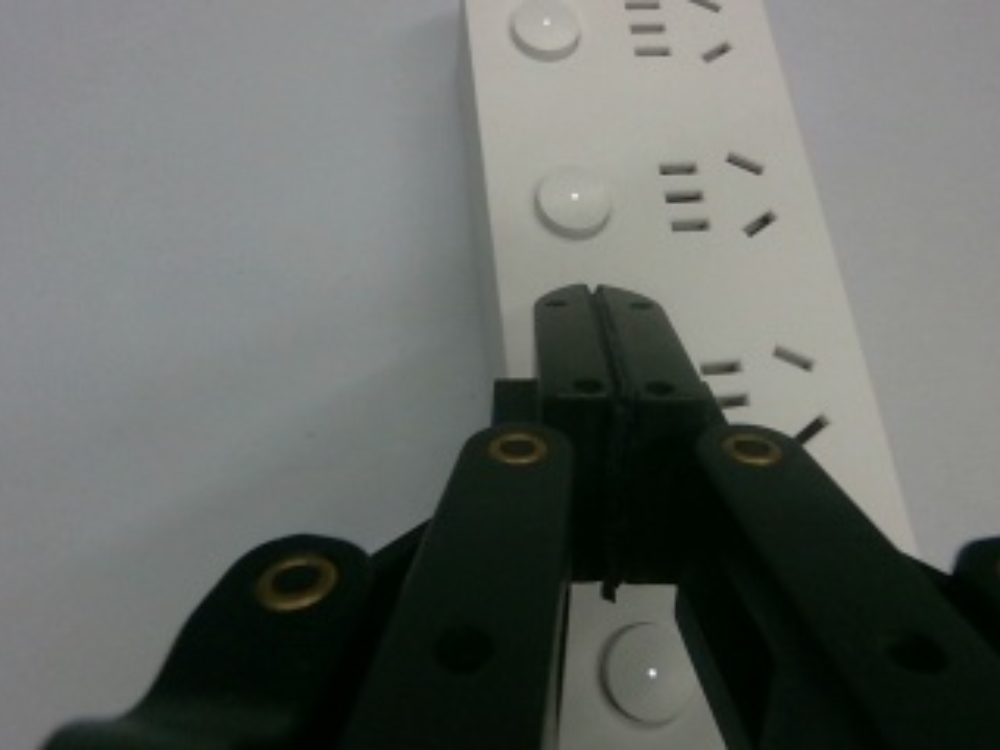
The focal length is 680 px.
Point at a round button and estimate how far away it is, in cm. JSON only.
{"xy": [542, 39], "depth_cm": 14.4}
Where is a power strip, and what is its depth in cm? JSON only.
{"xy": [648, 195], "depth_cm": 13.6}
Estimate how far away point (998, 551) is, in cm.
6.4
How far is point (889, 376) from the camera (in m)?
0.162
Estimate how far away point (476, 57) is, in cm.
14.3
